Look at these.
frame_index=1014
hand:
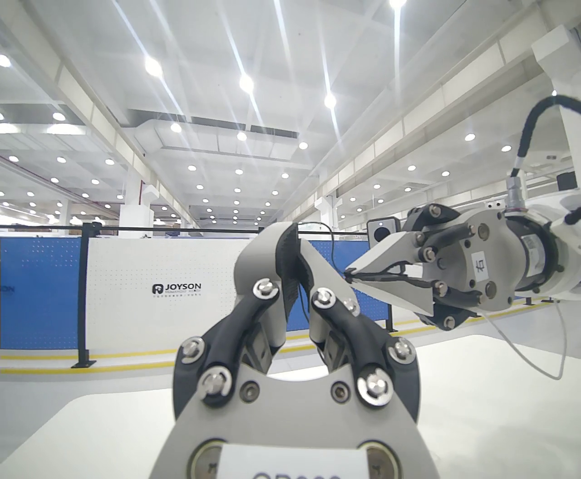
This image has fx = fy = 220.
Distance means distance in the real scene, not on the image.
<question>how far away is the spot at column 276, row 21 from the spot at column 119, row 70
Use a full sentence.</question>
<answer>The segment joining the spot at column 119, row 70 and the spot at column 276, row 21 has a length of 2.53 meters.</answer>
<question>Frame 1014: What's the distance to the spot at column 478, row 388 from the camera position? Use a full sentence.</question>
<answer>The spot at column 478, row 388 is at a depth of 0.36 meters.</answer>
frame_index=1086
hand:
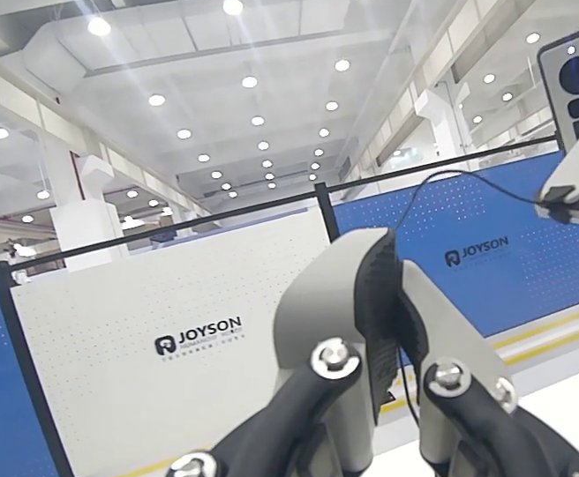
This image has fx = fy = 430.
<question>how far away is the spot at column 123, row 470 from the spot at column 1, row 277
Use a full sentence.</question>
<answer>Between the spot at column 1, row 277 and the spot at column 123, row 470, the distance is 1.03 meters.</answer>
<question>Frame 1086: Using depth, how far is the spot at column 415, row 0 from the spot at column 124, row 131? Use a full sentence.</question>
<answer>Measured in 3D, the distance from the spot at column 415, row 0 to the spot at column 124, row 131 is 4.36 meters.</answer>
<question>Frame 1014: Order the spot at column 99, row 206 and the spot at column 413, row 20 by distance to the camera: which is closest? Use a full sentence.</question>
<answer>Out of the spot at column 99, row 206 and the spot at column 413, row 20, closest to the camera is the spot at column 413, row 20.</answer>
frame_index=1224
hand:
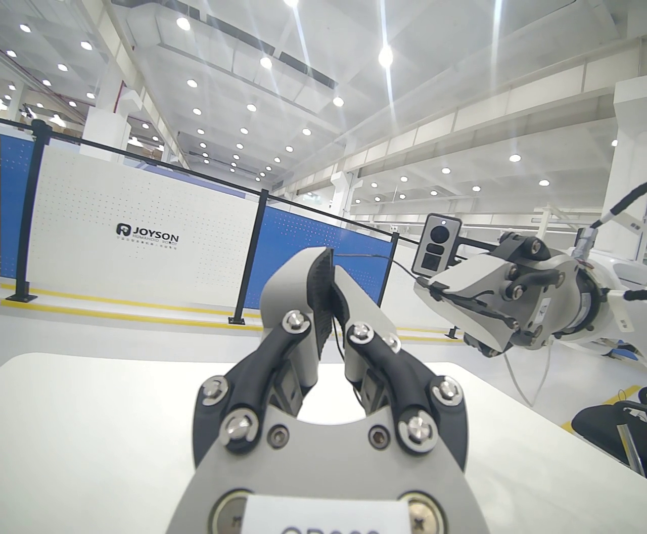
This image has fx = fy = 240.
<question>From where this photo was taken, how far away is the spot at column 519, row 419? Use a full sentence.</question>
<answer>Looking through the camera, the spot at column 519, row 419 is about 0.50 meters away.</answer>
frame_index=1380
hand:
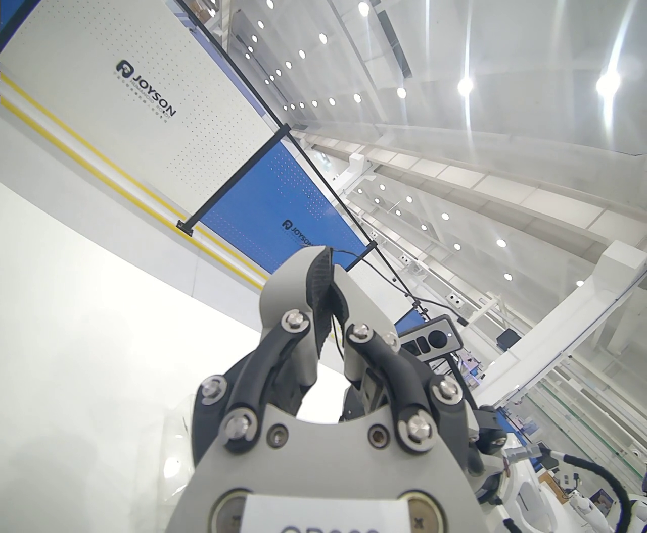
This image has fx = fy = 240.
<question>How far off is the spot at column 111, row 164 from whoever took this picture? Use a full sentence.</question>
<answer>Relative to the camera, the spot at column 111, row 164 sits at a depth of 1.60 meters.</answer>
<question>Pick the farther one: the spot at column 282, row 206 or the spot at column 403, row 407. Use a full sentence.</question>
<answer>Of the spot at column 282, row 206 and the spot at column 403, row 407, the one with the larger depth is the spot at column 282, row 206.</answer>
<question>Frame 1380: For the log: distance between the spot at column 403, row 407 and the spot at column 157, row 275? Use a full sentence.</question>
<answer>The distance separating the spot at column 403, row 407 and the spot at column 157, row 275 is roughly 1.65 meters.</answer>
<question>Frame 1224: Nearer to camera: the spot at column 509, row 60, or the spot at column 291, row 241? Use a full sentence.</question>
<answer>The nearer to the camera, of the spot at column 509, row 60 and the spot at column 291, row 241, is the spot at column 291, row 241.</answer>
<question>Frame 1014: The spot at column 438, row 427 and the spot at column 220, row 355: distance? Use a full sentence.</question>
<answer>The spot at column 438, row 427 and the spot at column 220, row 355 are 0.38 meters apart.</answer>
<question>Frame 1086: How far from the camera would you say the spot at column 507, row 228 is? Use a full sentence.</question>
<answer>The spot at column 507, row 228 appears at a camera distance of 2.18 meters.</answer>
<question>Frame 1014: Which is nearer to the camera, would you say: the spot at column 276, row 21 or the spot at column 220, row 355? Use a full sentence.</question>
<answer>Of the spot at column 276, row 21 and the spot at column 220, row 355, the shallower in depth is the spot at column 220, row 355.</answer>
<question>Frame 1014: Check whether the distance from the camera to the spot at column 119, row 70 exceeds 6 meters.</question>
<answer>Nope.</answer>
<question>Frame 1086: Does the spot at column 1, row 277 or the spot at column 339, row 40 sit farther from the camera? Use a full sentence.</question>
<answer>Checking the spot at column 1, row 277 against the spot at column 339, row 40, the farther from the camera turns out to be the spot at column 339, row 40.</answer>
